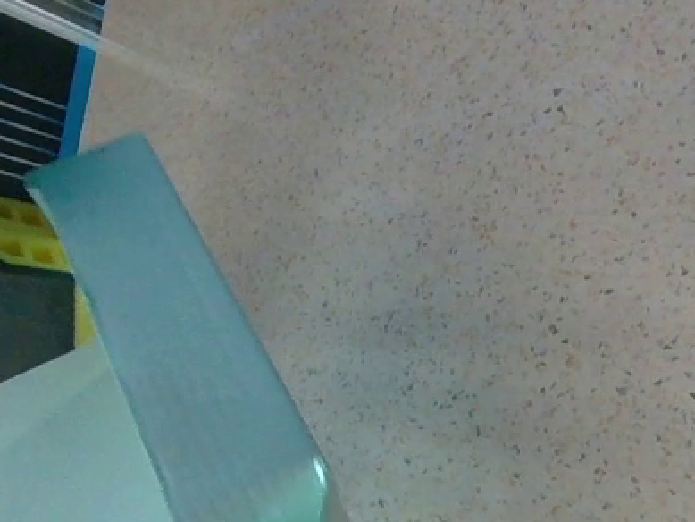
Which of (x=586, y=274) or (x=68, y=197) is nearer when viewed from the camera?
(x=68, y=197)

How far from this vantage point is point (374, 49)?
41.7cm

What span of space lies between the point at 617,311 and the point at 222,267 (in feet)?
0.998

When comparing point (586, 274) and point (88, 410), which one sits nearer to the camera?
point (586, 274)

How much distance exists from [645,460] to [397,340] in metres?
0.143

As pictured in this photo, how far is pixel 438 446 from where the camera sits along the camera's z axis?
31.1cm

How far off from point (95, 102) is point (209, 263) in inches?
24.20

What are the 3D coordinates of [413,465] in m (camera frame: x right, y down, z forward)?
(0.031, 0.096, 0.320)

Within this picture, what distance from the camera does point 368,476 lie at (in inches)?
13.43

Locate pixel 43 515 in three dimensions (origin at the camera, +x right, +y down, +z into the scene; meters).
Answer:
(-0.123, 0.104, 0.291)

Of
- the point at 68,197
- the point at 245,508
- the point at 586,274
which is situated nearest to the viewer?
the point at 245,508

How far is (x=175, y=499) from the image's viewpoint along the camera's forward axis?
0.174 meters

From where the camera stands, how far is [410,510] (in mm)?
316

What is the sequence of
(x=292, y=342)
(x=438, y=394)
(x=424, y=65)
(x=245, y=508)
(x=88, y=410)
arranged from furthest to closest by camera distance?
(x=292, y=342)
(x=424, y=65)
(x=438, y=394)
(x=88, y=410)
(x=245, y=508)

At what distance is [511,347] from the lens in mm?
293

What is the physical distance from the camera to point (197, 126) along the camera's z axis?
22.65 inches

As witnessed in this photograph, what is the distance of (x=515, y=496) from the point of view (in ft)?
0.898

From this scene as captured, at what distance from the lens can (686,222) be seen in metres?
0.245

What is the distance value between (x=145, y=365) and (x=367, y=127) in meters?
0.240

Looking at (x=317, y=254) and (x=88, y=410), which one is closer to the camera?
(x=88, y=410)

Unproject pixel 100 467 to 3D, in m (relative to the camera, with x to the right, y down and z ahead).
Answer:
(-0.098, 0.083, 0.287)

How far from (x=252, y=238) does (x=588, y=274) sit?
0.842ft

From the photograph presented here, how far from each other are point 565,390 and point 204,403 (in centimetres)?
14.7
